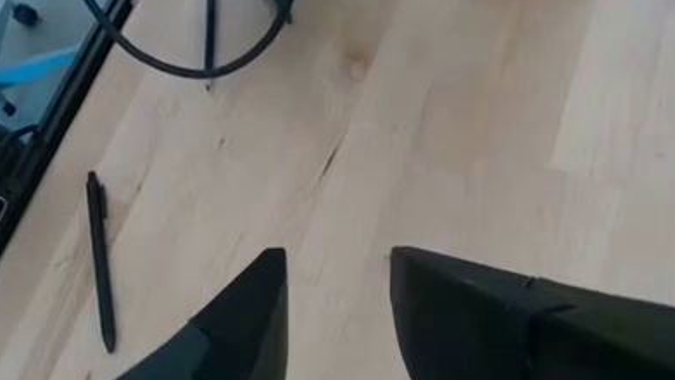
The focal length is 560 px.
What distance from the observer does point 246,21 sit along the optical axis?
0.47m

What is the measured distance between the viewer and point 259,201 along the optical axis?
0.41 metres

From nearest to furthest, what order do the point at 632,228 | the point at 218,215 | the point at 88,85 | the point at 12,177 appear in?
the point at 632,228 < the point at 218,215 < the point at 12,177 < the point at 88,85

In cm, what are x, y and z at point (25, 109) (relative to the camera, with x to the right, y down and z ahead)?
(-86.2, -22.1, 146.6)

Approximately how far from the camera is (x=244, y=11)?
47.5 centimetres

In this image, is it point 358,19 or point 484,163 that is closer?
point 484,163

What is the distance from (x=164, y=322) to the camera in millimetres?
396

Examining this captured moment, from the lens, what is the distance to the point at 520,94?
410 mm

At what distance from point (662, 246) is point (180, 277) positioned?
0.32 metres

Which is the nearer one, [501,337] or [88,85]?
[501,337]

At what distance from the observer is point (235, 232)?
41.0 centimetres

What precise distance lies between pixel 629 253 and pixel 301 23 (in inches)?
11.57

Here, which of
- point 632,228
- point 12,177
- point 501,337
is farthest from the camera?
point 12,177

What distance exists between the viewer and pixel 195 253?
409mm

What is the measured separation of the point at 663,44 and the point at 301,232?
28.7 centimetres

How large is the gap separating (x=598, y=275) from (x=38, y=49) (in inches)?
65.76

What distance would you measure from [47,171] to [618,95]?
0.45 metres

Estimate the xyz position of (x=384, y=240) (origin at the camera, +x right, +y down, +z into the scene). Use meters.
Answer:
(0.031, 0.035, 0.391)

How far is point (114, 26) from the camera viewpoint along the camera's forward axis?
484 mm

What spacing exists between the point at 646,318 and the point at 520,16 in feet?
1.35

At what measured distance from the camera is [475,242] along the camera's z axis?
0.38 metres

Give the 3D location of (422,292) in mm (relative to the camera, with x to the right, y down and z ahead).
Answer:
(14, 17, 96)

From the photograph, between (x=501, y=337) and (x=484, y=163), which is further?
(x=484, y=163)
